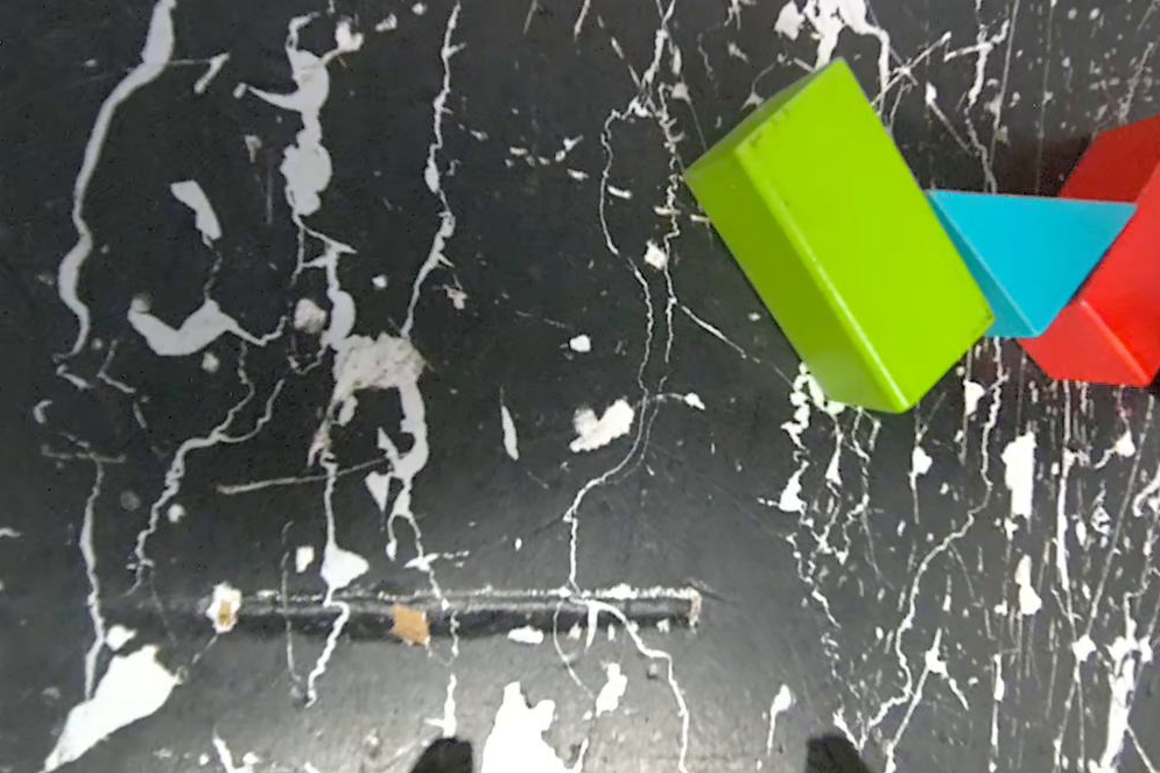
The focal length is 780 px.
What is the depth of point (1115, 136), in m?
0.197
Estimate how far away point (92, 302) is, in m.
0.136
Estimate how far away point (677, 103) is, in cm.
16.9
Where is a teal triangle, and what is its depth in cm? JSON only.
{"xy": [1030, 245], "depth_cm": 16.2}
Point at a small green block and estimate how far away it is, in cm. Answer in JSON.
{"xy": [803, 187], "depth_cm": 14.6}
